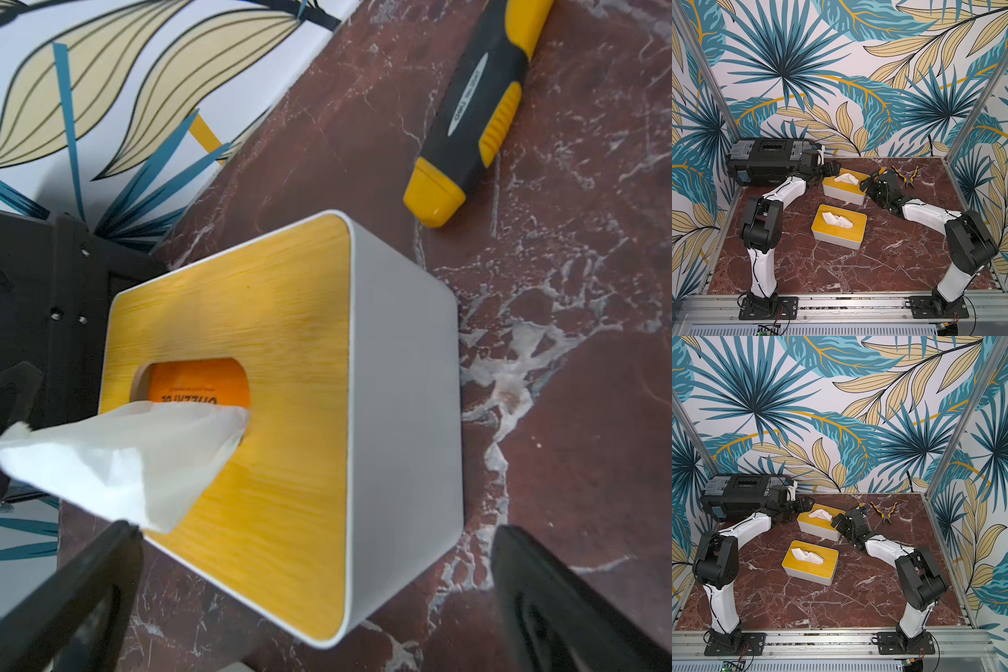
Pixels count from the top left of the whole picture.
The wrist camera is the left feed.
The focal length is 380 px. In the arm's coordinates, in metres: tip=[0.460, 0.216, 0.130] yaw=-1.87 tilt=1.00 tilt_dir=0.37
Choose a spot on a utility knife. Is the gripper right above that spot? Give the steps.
Utility knife: at (474, 110)
Going straight down, the gripper lands at: (367, 530)
Offset right in the picture ~ 0.025 m
Offset up in the picture ~ 0.165 m
Picture right, in the arm's axes = (cos(yaw), sin(yaw)) = (cos(-1.87), sin(-1.87)) = (-0.295, -0.956)
Picture up, in the arm's axes = (-sin(yaw), cos(yaw)) = (0.956, -0.295)
Move = offset right * picture right + offset up * picture up = 0.025 * (-0.295, -0.956) + 0.165 * (0.956, -0.295) = (0.150, -0.073) m
Target = tip + move = (0.460, 0.216) + (0.150, -0.073) = (0.610, 0.143) m
Distance to move = sqrt(0.150**2 + (-0.073)**2) = 0.167 m
Lined up (within 0.02 m)? 0.167 >= 0.02, so no
